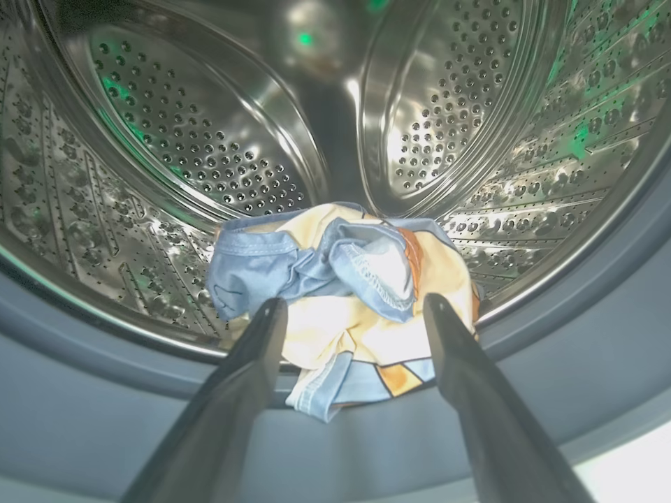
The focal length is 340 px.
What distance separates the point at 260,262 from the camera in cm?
17.9

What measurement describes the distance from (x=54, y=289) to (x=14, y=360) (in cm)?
3.9

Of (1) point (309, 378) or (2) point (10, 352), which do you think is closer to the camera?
(2) point (10, 352)

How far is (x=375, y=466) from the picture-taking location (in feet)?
0.482

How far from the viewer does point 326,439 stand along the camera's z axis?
0.159 m

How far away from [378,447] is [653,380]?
11.4cm

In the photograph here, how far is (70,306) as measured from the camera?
0.529ft

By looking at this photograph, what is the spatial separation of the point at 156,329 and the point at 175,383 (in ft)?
0.106

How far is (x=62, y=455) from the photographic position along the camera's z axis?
12.1 cm

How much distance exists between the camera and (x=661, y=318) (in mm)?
122

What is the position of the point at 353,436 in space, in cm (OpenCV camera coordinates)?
(0.8, 8.6, 15.9)

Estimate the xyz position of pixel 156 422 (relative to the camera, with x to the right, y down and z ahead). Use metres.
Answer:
(-0.077, 0.074, 0.153)

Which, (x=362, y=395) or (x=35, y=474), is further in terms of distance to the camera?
(x=362, y=395)

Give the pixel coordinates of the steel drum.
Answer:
[198,139]

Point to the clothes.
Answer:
(344, 265)

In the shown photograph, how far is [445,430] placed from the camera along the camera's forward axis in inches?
6.17

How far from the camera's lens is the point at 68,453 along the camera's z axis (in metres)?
0.123
